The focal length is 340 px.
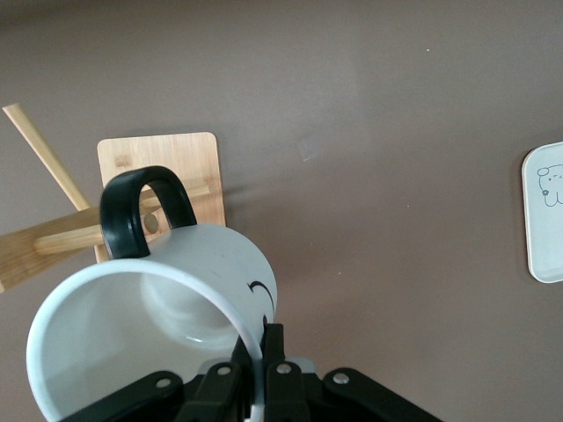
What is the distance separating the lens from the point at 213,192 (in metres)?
0.475

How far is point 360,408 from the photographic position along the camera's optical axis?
3.77 inches

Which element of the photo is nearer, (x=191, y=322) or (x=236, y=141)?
(x=191, y=322)

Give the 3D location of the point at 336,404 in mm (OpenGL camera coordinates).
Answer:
(16, -58, -104)

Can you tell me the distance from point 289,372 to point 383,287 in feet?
1.446

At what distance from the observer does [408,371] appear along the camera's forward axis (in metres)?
0.556

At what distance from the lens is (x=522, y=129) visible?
1.638 feet

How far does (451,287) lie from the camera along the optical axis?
53.6 centimetres

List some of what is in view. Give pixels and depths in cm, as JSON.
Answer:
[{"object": "peg", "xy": [84, 236], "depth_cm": 23.1}, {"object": "cup", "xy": [154, 334], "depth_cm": 19.8}]

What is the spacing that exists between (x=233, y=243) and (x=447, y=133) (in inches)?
16.83

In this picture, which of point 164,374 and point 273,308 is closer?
point 164,374

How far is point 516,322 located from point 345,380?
0.589 m

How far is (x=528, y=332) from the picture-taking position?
0.560 metres

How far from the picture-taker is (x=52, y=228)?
240 millimetres

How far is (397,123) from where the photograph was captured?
484 mm

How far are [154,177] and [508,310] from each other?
1.984 ft

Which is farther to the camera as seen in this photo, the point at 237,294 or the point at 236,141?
the point at 236,141

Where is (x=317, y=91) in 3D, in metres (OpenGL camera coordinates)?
(0.045, 0.169, -0.469)
